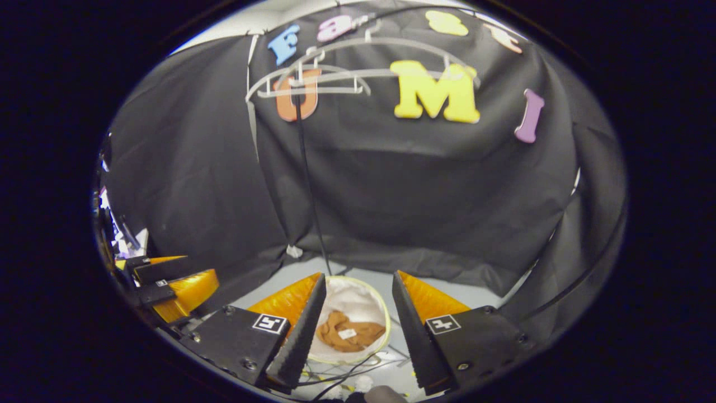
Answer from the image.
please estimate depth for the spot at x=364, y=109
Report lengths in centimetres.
63.2 centimetres or so.
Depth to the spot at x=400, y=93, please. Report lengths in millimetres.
Roughly 547 millimetres from the viewpoint.
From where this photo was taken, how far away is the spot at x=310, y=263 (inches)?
44.4 inches, roughly.
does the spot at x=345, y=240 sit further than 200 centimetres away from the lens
no
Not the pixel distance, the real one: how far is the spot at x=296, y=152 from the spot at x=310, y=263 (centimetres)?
80.5 centimetres or so.
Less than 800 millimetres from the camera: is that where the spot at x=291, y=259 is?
no
